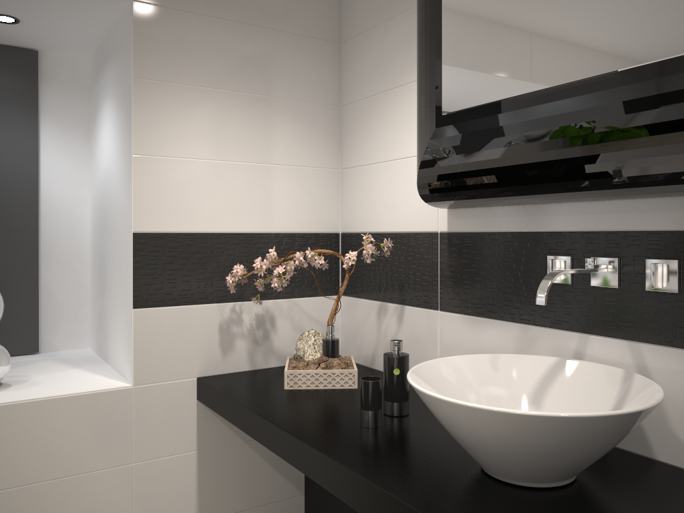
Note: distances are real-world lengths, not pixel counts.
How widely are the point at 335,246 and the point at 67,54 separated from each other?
156 centimetres

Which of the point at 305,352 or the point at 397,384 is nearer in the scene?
the point at 397,384

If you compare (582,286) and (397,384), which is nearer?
(582,286)

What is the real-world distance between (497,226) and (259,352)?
1117 mm

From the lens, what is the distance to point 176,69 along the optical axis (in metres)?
2.23

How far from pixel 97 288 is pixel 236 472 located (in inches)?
41.1

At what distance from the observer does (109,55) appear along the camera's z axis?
246 cm

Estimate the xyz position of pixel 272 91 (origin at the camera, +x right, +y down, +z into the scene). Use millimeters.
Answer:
(-288, -603, 2445)

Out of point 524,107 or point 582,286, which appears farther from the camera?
point 582,286

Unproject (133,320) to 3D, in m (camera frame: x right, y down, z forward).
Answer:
(-0.76, 0.30, 2.15)

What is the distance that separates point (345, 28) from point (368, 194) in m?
0.76

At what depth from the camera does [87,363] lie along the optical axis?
253 centimetres

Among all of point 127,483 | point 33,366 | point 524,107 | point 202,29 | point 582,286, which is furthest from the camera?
point 33,366

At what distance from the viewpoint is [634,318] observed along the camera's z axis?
4.87 feet

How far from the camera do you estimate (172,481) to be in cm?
223

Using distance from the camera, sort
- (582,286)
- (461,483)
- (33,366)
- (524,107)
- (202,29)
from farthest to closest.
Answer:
1. (33,366)
2. (202,29)
3. (582,286)
4. (524,107)
5. (461,483)

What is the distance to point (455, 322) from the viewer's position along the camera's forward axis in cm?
202

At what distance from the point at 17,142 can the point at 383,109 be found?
1654mm

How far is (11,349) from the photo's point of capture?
105 inches

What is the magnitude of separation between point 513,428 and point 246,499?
1.59 metres

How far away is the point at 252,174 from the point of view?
2.40 meters

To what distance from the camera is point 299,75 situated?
99.0 inches

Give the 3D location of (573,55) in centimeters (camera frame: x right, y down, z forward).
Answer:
(52, -41, 133)
